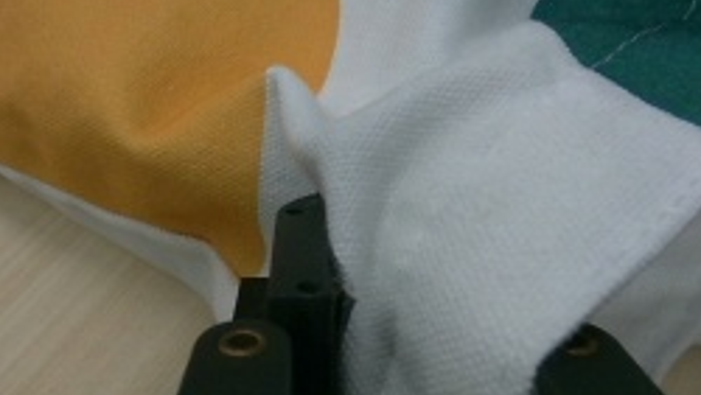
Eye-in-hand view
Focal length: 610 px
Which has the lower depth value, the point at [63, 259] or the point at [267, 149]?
The point at [267, 149]
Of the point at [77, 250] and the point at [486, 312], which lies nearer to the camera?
The point at [486, 312]
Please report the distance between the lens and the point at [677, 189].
8 cm
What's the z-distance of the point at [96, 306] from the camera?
17 cm
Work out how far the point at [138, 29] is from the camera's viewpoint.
16 cm
